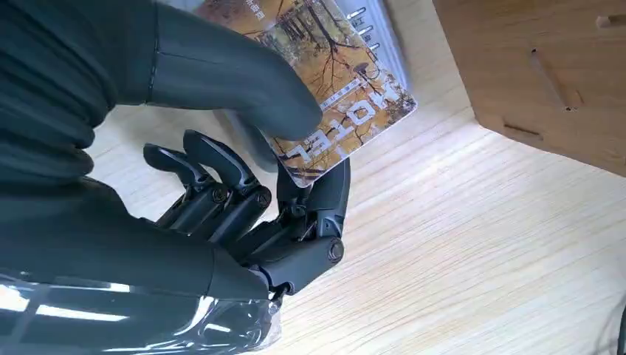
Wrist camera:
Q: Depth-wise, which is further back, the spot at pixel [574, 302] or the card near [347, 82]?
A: The spot at pixel [574, 302]
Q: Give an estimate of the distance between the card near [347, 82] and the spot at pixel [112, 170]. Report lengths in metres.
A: 0.140 metres
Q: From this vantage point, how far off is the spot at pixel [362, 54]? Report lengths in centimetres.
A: 12.1 centimetres
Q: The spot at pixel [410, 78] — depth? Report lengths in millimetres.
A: 178 millimetres
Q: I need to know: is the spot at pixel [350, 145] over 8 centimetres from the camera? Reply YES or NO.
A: YES
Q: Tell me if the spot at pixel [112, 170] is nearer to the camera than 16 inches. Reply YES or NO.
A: YES
